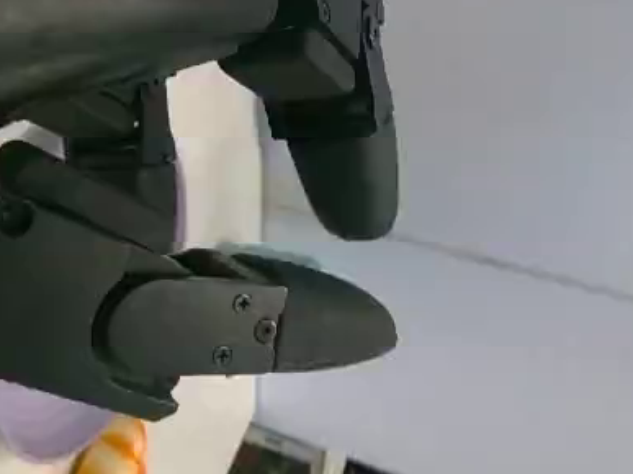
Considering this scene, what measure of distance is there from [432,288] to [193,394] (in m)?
0.28

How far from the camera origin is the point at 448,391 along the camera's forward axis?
2.649 feet

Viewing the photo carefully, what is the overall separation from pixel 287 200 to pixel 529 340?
0.30 m

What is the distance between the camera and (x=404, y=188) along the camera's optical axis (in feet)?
2.18

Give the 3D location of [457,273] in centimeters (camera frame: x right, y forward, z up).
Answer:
(14.9, 70.0, -3.9)

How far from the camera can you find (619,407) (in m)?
0.72

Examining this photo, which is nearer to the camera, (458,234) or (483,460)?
(458,234)

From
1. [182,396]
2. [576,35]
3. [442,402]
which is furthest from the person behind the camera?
[442,402]

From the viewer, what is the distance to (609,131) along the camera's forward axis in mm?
553

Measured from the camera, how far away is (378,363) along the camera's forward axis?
32.66 inches

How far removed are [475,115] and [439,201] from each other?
0.10 metres

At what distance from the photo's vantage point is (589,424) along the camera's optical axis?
2.454 ft

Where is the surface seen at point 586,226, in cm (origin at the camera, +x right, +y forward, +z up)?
(25.0, 61.0, 1.1)

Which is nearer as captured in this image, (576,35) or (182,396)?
(576,35)

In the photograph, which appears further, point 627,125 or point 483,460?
point 483,460

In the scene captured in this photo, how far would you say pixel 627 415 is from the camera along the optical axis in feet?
2.36

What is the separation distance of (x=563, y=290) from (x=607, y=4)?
0.941 feet

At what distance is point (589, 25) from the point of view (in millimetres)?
510

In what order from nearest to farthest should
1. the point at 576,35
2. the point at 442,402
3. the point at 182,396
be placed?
the point at 576,35 < the point at 182,396 < the point at 442,402

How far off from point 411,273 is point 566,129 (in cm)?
23.7

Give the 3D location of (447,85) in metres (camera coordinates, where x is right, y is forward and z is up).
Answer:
(0.118, 0.583, 0.138)

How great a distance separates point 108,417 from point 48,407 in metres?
0.05

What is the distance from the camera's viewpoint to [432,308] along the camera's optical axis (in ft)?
2.43
